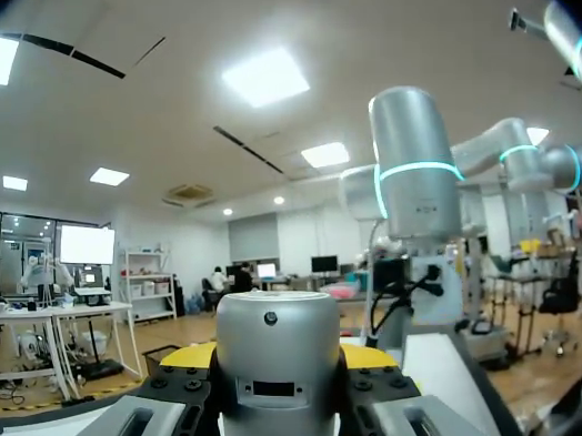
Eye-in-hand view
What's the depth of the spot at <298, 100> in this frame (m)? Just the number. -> 2.248
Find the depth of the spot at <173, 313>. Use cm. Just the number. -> 436.8
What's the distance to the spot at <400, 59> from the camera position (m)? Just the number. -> 1.590
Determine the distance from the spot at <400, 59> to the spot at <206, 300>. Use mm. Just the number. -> 5564
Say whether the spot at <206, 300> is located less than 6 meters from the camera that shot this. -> Yep.
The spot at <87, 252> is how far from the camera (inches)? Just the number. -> 63.4
